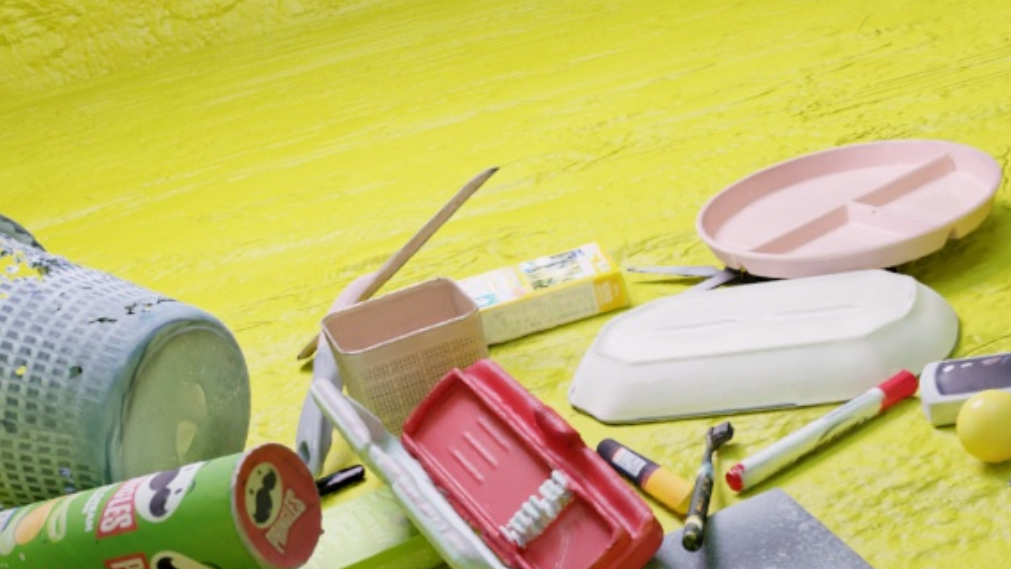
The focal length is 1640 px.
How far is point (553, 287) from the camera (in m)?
1.261
